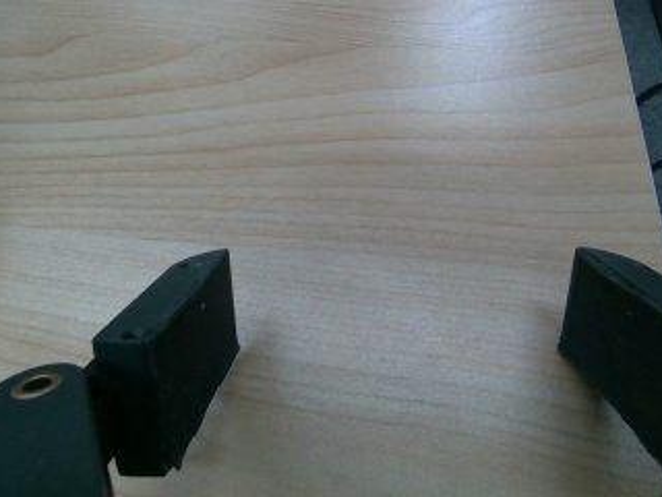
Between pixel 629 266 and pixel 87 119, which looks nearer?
pixel 629 266

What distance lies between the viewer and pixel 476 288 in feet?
0.35

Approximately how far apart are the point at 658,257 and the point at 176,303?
111mm

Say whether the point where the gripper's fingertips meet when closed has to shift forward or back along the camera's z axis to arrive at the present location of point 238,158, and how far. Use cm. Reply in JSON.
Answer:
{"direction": "forward", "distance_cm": 2.7}

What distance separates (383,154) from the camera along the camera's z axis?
133 millimetres

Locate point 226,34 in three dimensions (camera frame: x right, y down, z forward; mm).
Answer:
(-38, -80, 170)

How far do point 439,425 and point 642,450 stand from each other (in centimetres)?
4.1

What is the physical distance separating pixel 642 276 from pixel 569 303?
0.01m

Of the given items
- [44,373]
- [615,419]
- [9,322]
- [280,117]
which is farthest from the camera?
[280,117]

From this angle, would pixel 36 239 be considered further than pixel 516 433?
Yes

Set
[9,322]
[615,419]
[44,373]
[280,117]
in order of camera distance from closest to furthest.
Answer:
[44,373], [615,419], [9,322], [280,117]

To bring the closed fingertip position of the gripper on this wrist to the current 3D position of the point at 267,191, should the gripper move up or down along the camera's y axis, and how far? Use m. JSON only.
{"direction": "up", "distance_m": 0.023}

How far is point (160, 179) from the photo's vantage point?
13.8 centimetres

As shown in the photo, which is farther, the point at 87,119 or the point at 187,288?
the point at 87,119

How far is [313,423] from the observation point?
0.321 feet

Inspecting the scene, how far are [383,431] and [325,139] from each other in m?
0.09

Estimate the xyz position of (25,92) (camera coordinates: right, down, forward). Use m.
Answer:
(-0.107, -0.055, 0.165)

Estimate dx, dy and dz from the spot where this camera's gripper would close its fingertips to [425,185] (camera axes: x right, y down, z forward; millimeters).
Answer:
(10, -24, 14)

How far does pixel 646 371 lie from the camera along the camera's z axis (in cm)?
6.5

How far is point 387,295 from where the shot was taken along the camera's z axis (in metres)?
0.11

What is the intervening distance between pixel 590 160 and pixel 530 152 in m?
0.02

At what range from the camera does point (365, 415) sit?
0.319ft

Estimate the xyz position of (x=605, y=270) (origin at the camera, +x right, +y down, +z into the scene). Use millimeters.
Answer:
(48, 4, 74)

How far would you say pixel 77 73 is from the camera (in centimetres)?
16.8

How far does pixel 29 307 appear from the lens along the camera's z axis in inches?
4.77

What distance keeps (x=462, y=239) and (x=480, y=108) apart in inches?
1.90

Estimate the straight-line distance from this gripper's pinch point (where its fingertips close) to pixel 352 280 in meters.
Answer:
0.01
